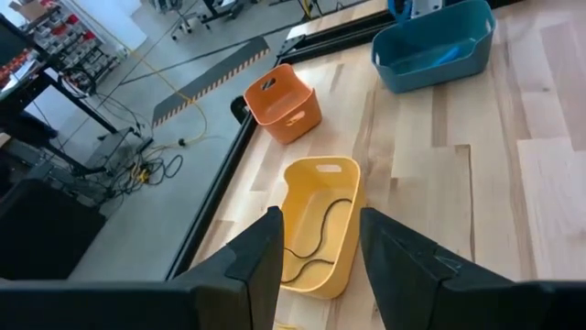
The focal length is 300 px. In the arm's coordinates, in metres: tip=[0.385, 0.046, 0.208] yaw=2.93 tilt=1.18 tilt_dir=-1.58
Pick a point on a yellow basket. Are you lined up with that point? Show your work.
Yellow basket: at (322, 178)
Where the gripper would land, going straight down: below the image
Offset right in the image ≈ -0.060 m
Offset up in the image ≈ 0.197 m
Image right, in the arm's axes = (cos(yaw), sin(yaw)) = (cos(2.93), sin(2.93)) = (-0.978, 0.210)
Image up, in the arm's axes = (-sin(yaw), cos(yaw)) = (-0.210, -0.978)
Move = offset right * image right + offset up * image up = -0.060 * (-0.978, 0.210) + 0.197 * (-0.210, -0.978) = (0.017, -0.205) m
Goal = tip + move = (0.385, 0.046) + (0.017, -0.205) = (0.402, -0.159) m
Length of the move = sqrt(0.017^2 + (-0.205)^2) = 0.206 m
Lined up (within 0.02 m)? 0.206 >= 0.02, so no
